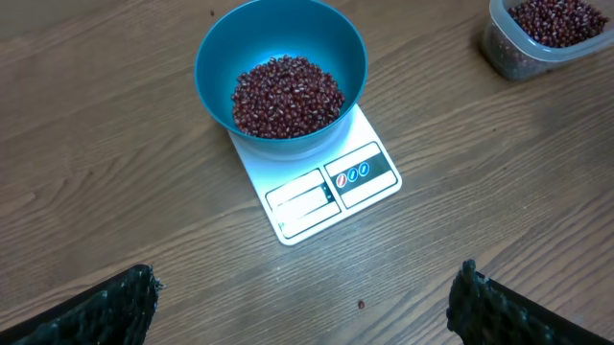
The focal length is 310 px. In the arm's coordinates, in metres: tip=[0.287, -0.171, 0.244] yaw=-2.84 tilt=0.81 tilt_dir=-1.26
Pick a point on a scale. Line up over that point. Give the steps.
Scale: at (307, 195)
Going straight down, the gripper lands at: (308, 287)
Error right in the image ~ -0.003 m
Error up in the image ~ 0.095 m
Image right, in the arm's axes = (cos(yaw), sin(yaw)) = (cos(-2.84), sin(-2.84)) = (-0.955, -0.297)
Image up, in the arm's axes = (-sin(yaw), cos(yaw)) = (0.297, -0.955)
Move = error right * image right + error up * image up = -0.003 * (-0.955, -0.297) + 0.095 * (0.297, -0.955) = (0.031, -0.090) m
New position = tip + move = (0.287, -0.171) + (0.031, -0.090) = (0.318, -0.261) m
Distance to move = sqrt(0.031**2 + (-0.090)**2) = 0.095 m
Lined up to begin with (within 0.02 m)? 0.095 >= 0.02, so no
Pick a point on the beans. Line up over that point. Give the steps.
Beans: at (287, 96)
Going straight down, the gripper lands at: (308, 287)
Error right in the image ~ -0.025 m
Error up in the image ~ 0.195 m
Image right, in the arm's axes = (cos(yaw), sin(yaw)) = (cos(-2.84), sin(-2.84)) = (-0.955, -0.297)
Image up, in the arm's axes = (-sin(yaw), cos(yaw)) = (0.297, -0.955)
Move = error right * image right + error up * image up = -0.025 * (-0.955, -0.297) + 0.195 * (0.297, -0.955) = (0.082, -0.179) m
New position = tip + move = (0.287, -0.171) + (0.082, -0.179) = (0.369, -0.350) m
Distance to move = sqrt(0.082**2 + (-0.179)**2) = 0.197 m
Lined up to begin with (within 0.02 m)? 0.197 >= 0.02, so no
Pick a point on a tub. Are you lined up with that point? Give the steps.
Tub: at (507, 58)
Going straight down, the gripper lands at: (308, 287)
Error right in the image ~ 0.239 m
Error up in the image ~ 0.263 m
Image right, in the arm's axes = (cos(yaw), sin(yaw)) = (cos(-2.84), sin(-2.84)) = (-0.955, -0.297)
Image up, in the arm's axes = (-sin(yaw), cos(yaw)) = (0.297, -0.955)
Move = error right * image right + error up * image up = 0.239 * (-0.955, -0.297) + 0.263 * (0.297, -0.955) = (-0.150, -0.322) m
New position = tip + move = (0.287, -0.171) + (-0.150, -0.322) = (0.137, -0.493) m
Distance to move = sqrt((-0.150)**2 + (-0.322)**2) = 0.355 m
Lined up (within 0.02 m)? 0.355 >= 0.02, so no
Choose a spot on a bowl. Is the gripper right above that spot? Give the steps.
Bowl: at (221, 48)
Going straight down, the gripper lands at: (308, 287)
Error right in the image ~ -0.097 m
Error up in the image ~ 0.238 m
Image right, in the arm's axes = (cos(yaw), sin(yaw)) = (cos(-2.84), sin(-2.84)) = (-0.955, -0.297)
Image up, in the arm's axes = (-sin(yaw), cos(yaw)) = (0.297, -0.955)
Move = error right * image right + error up * image up = -0.097 * (-0.955, -0.297) + 0.238 * (0.297, -0.955) = (0.163, -0.198) m
New position = tip + move = (0.287, -0.171) + (0.163, -0.198) = (0.450, -0.369) m
Distance to move = sqrt(0.163**2 + (-0.198)**2) = 0.256 m
Lined up (within 0.02 m)? 0.256 >= 0.02, so no
